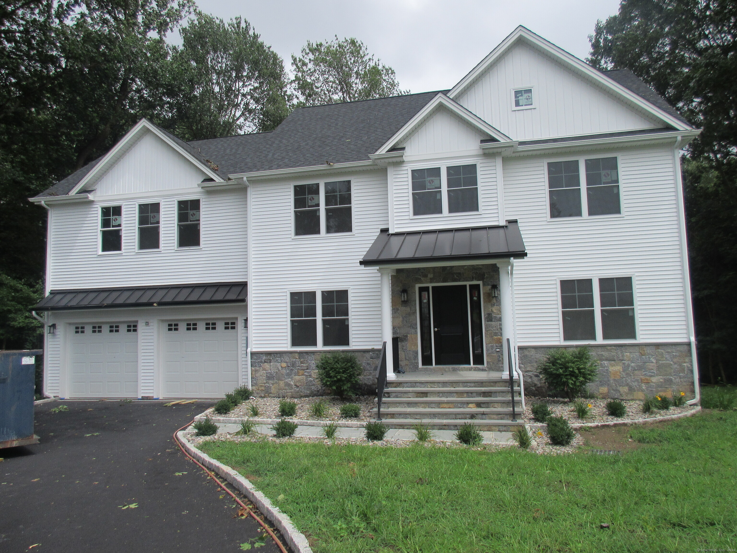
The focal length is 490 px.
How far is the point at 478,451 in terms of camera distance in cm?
712

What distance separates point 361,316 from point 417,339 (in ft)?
5.08

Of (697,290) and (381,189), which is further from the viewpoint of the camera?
(697,290)

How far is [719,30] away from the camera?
773 inches

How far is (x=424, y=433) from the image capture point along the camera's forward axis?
26.4 feet

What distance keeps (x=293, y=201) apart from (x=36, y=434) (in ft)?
25.4

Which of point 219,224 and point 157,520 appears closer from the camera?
point 157,520

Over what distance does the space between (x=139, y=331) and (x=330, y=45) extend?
2377cm

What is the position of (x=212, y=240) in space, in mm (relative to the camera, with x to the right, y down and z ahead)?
(-4485, -1031, 14078)

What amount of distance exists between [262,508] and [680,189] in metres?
11.1

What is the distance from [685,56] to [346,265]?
63.9 ft

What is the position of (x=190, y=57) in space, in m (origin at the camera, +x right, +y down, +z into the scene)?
(-10.57, -13.03, 29.09)

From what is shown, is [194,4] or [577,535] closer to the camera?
[577,535]

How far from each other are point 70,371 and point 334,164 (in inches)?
391

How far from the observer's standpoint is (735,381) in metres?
20.0

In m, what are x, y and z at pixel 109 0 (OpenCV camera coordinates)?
(-9.93, -10.57, 18.75)

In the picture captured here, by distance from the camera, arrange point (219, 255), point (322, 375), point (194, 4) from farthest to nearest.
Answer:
1. point (194, 4)
2. point (219, 255)
3. point (322, 375)

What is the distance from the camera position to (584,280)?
11586 mm

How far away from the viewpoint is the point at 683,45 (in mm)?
21500

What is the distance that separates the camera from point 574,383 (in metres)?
10.5

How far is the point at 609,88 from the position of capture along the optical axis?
464 inches

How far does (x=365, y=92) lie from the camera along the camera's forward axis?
100 feet

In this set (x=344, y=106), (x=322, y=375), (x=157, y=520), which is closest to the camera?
(x=157, y=520)
